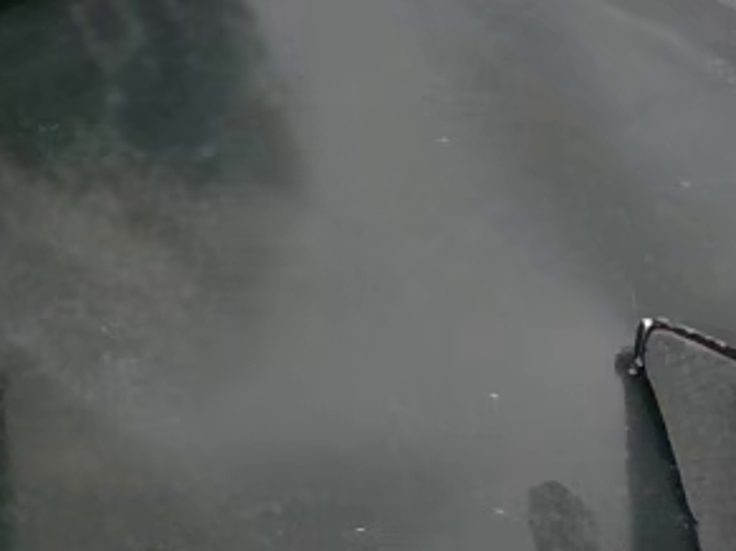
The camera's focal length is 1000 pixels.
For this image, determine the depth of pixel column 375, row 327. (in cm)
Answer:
~11.1 centimeters.
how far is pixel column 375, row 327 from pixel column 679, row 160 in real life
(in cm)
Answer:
~4.6 centimeters.
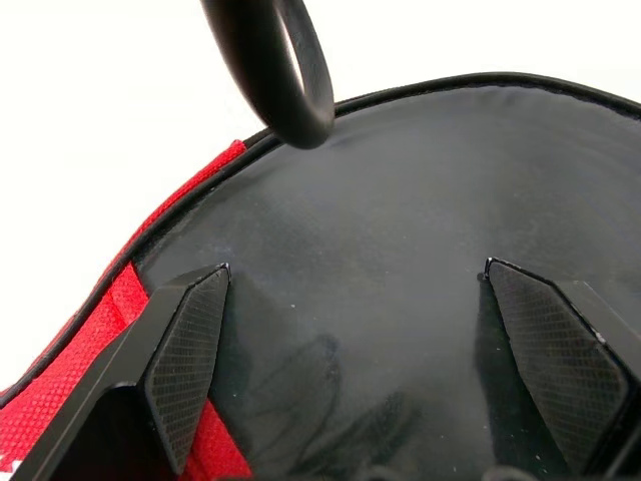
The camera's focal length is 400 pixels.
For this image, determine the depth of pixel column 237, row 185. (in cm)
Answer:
~12.0 centimeters.
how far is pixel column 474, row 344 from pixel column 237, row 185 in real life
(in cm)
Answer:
~7.8 centimeters.
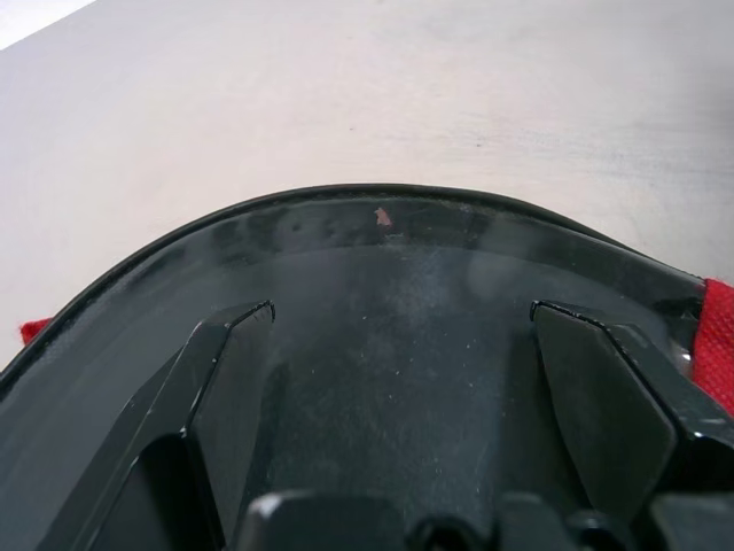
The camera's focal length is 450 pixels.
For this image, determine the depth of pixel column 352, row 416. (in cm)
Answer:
~10.0 centimeters.
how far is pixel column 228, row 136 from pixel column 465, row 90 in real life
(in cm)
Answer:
~10.6 centimeters.
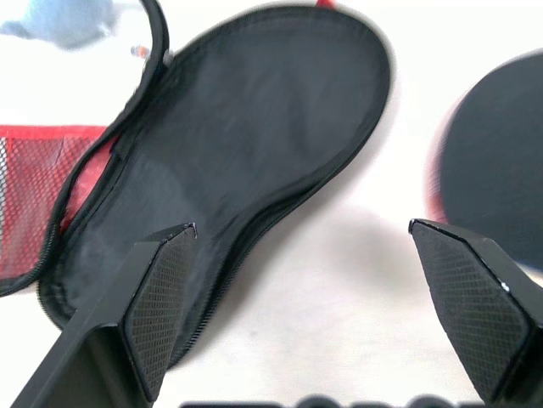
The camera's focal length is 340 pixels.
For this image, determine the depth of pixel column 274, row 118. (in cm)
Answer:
~21.2 centimeters.
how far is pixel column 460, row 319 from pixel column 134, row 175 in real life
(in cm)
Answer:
~19.8 centimeters.
